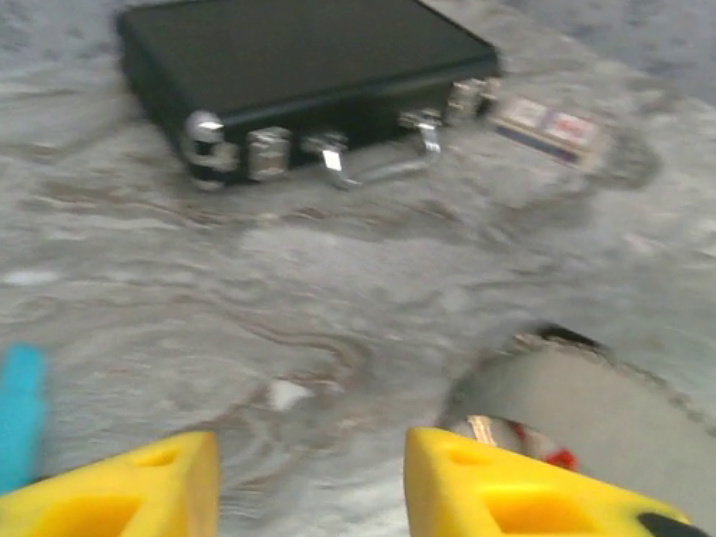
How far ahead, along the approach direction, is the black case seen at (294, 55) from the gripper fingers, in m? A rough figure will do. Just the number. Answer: 0.41
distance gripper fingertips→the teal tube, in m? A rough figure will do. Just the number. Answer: 0.21
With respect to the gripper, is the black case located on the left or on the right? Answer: left
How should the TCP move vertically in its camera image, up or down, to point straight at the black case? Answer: up
